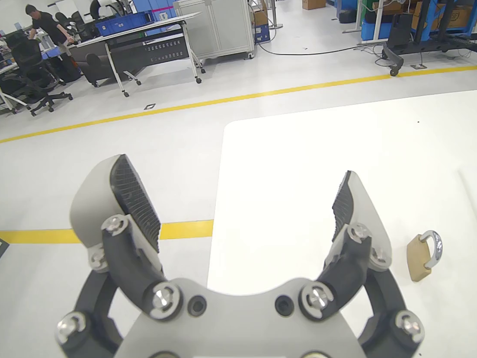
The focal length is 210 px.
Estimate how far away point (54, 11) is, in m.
2.946
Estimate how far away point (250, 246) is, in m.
0.290
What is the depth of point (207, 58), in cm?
295.8
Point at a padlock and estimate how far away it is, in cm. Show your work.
Position in the image: (421, 257)
Edges: (421, 234), (429, 274)
Apparent size = sqrt((429 - 421)^2 + (274 - 234)^2) = 41 px
Real size: about 4.1 cm
Distance = focal length * real size / apparent size = 210 * 4.1 / 41 = 21.0 cm
